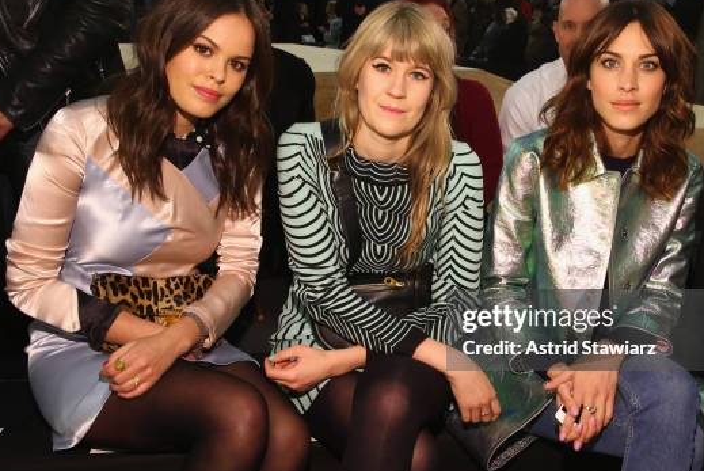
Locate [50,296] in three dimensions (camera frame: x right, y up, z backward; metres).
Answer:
(-0.66, -0.13, -1.85)

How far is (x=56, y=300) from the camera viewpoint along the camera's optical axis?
1.85 meters

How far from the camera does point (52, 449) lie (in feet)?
6.25

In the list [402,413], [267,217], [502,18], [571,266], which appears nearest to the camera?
[402,413]

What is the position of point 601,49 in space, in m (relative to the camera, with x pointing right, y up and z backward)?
(0.60, 0.45, -2.01)

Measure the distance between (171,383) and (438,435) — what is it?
0.68m

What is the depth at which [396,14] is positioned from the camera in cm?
196

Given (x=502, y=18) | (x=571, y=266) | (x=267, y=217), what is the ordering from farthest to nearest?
(x=502, y=18) > (x=267, y=217) > (x=571, y=266)

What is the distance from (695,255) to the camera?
232 cm

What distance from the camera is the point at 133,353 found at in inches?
69.5

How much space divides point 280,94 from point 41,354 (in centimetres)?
110

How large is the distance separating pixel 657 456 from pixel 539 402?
0.89ft

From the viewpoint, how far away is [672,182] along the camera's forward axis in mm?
2020

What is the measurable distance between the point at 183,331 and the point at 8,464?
481 millimetres

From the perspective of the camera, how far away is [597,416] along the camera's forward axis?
1.85m

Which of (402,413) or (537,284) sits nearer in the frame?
(402,413)

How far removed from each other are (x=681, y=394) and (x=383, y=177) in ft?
2.69

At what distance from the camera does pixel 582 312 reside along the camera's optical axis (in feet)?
6.78

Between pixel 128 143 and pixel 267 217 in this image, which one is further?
pixel 267 217

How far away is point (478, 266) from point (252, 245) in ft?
1.83

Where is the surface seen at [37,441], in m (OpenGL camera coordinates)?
(-0.72, -0.47, -1.95)

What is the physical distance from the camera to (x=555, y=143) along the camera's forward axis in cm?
204

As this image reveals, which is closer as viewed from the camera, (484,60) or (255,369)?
(255,369)
